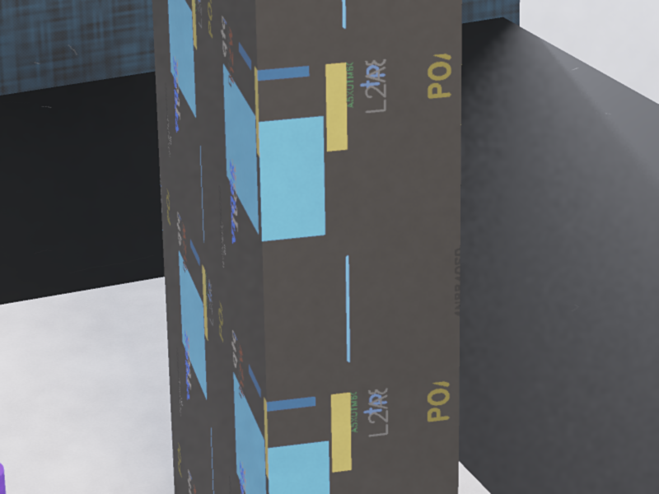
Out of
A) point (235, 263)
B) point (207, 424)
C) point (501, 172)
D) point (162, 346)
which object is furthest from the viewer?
point (501, 172)

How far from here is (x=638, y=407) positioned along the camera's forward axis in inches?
38.35

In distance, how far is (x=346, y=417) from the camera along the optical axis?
69.5 centimetres

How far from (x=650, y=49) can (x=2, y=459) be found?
237.4 cm

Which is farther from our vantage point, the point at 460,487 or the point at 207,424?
the point at 460,487

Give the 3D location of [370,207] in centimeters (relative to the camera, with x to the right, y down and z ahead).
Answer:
(1.1, -1.1, 67.1)

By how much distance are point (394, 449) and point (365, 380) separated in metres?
0.03

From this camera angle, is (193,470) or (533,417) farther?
(533,417)

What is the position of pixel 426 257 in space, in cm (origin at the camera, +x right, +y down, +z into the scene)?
(2.7, 0.3, 68.1)

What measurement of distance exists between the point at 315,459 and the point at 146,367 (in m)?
0.33

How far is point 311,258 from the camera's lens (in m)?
0.67

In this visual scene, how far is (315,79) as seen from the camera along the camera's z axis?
653 millimetres

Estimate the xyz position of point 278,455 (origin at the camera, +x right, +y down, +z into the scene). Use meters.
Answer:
(-0.015, 0.060, 0.695)

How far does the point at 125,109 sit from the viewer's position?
4.321ft

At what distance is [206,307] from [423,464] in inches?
4.33

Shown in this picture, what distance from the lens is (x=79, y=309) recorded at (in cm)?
107.1

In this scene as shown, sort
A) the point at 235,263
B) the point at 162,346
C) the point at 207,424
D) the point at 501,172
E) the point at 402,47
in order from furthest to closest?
the point at 501,172, the point at 162,346, the point at 207,424, the point at 235,263, the point at 402,47

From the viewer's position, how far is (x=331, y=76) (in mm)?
654

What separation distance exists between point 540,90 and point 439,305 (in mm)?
663

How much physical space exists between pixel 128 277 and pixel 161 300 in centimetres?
3.3

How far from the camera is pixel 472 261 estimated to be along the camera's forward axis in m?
1.12

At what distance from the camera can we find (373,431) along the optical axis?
69.9cm

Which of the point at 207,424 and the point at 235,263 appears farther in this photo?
the point at 207,424
